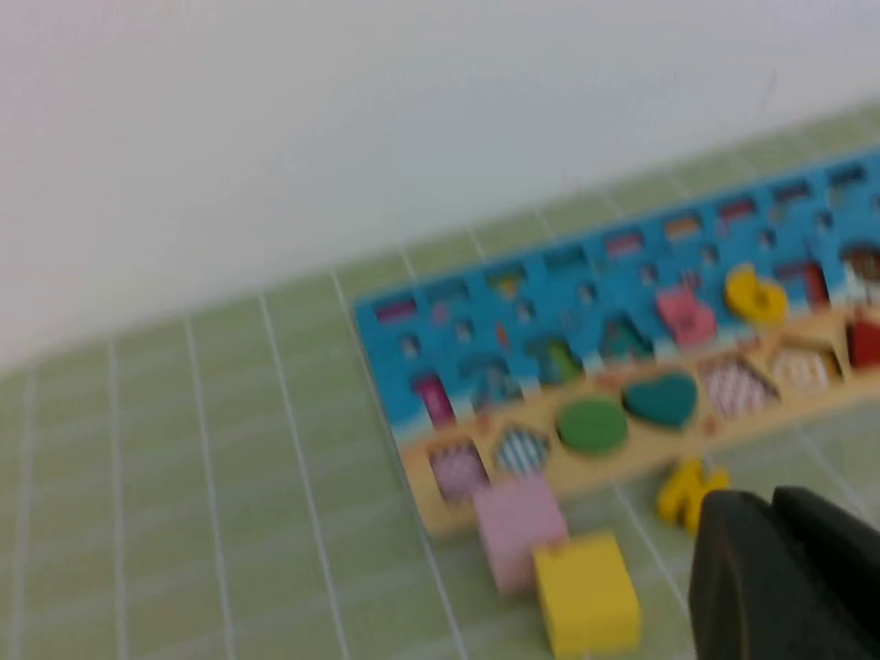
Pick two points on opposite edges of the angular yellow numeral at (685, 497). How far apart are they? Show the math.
Physical size: about 3.0 cm
Endpoints: (667, 523), (705, 472)
Size in pixels = sqrt((705 - 667)^2 + (523 - 472)^2) = 64 px
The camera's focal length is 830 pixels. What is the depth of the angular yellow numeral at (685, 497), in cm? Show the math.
Distance from the camera = focal length * physical size / size in pixels = 830 * 3.0 / 64 = 38.9 cm
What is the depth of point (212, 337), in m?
0.548
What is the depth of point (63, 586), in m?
0.426
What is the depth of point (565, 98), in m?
0.541
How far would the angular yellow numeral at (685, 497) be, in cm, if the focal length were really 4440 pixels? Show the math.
Distance from the camera = focal length * physical size / size in pixels = 4440 * 3.0 / 64 = 208.1 cm
